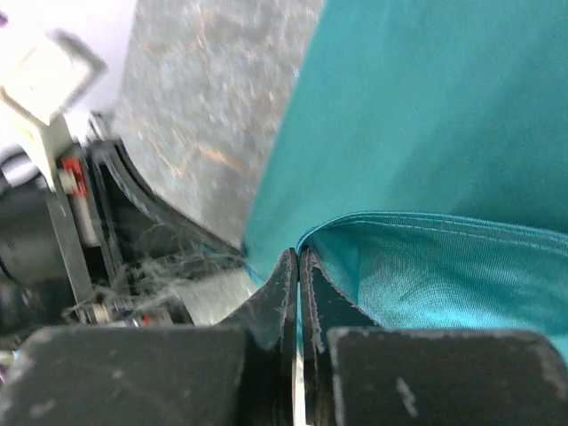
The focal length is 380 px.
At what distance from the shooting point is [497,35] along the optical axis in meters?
0.155

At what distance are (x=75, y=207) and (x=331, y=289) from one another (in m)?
0.167

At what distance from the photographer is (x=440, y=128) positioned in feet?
0.580

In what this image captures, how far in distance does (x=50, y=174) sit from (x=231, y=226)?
145mm

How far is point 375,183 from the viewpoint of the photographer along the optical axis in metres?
0.207

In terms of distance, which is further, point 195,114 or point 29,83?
point 195,114

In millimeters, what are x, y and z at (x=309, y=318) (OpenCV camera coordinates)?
(6, 23, 82)

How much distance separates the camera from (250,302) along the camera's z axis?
9.4cm

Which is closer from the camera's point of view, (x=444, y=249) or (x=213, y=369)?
(x=213, y=369)

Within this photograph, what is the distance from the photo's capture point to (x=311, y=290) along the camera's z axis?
0.326 ft

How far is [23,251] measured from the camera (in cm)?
21.4

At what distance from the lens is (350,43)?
0.216 m

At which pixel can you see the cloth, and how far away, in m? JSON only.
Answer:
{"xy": [498, 116], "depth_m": 0.157}

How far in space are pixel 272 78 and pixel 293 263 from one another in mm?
183

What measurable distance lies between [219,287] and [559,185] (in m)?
0.266

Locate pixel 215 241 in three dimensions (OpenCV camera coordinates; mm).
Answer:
(-46, 20, 264)

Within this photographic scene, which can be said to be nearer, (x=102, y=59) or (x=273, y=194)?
(x=273, y=194)

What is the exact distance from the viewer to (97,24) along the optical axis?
50.6 cm
